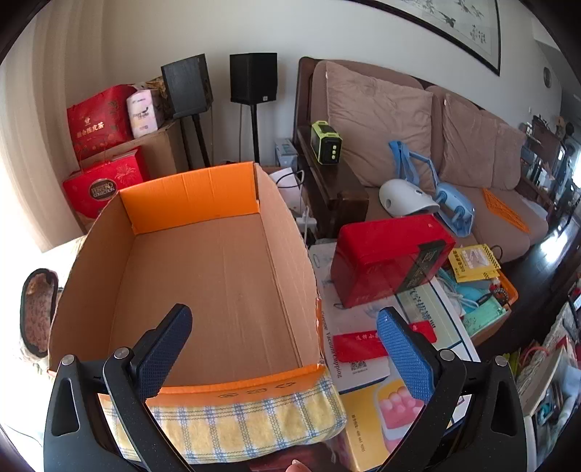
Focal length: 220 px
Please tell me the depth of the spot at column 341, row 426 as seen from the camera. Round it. Approx. 16 cm
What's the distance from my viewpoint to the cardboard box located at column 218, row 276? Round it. Approx. 28 cm
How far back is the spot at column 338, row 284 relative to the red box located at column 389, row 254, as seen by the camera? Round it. Approx. 8 cm
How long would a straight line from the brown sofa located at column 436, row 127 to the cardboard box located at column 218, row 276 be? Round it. Approx. 117 cm
